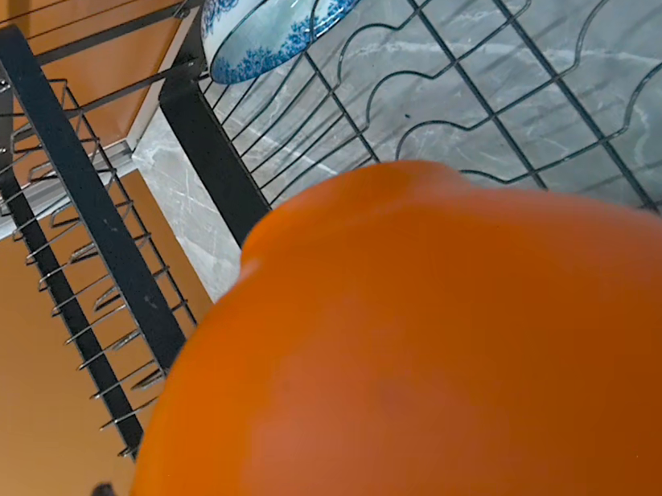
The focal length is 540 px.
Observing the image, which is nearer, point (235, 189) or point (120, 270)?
point (120, 270)

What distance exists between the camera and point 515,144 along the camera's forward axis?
359 mm

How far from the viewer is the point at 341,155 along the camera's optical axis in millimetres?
447

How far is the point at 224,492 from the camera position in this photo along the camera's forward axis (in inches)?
2.62

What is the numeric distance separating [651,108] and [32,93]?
0.302 metres

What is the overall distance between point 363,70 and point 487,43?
82mm

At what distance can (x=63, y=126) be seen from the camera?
236mm

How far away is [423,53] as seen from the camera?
0.361 m

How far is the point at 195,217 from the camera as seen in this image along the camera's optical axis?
0.710 m

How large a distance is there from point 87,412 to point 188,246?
26.5 centimetres

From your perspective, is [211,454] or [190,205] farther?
[190,205]

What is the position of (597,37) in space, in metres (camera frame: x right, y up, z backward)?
(0.123, 0.100, -0.322)

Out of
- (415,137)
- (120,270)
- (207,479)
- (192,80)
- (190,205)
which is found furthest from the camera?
(190,205)

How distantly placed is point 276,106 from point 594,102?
8.84 inches

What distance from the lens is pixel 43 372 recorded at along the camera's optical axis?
69.2 cm

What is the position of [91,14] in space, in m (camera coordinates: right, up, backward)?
(-0.210, 0.199, -0.438)

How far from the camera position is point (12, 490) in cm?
64.0
